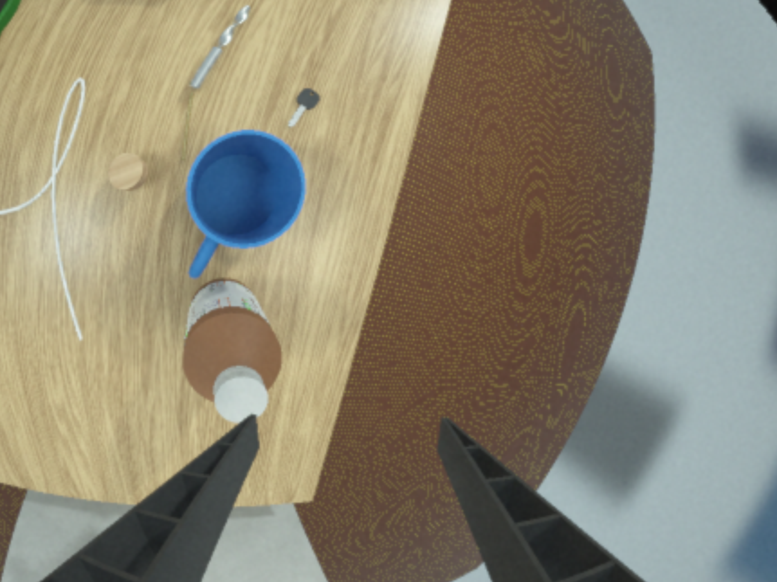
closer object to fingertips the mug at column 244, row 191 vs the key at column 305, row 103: The mug.
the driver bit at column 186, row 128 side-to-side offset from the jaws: Left 0.145 metres.
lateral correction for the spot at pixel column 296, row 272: Left.
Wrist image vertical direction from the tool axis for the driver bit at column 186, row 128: Up.
